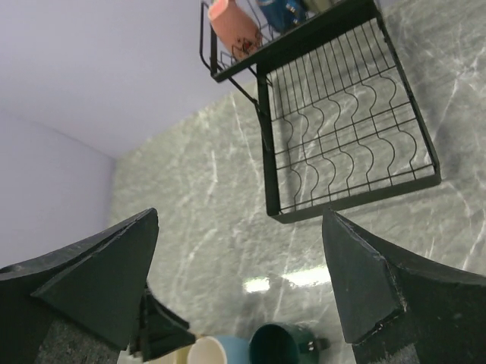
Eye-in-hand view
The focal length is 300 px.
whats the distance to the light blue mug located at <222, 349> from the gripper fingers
Distance from the fingertips to the light blue mug located at <222, 349>: 408 millimeters.
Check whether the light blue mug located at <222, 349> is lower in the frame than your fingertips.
Yes.
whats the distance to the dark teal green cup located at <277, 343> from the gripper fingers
Distance from the fingertips to the dark teal green cup located at <277, 343>: 433 millimeters.
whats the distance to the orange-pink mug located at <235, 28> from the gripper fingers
Distance from the fingertips to the orange-pink mug located at <235, 28>: 443 millimeters.
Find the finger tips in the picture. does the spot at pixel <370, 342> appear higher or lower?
The spot at pixel <370, 342> is lower in the picture.
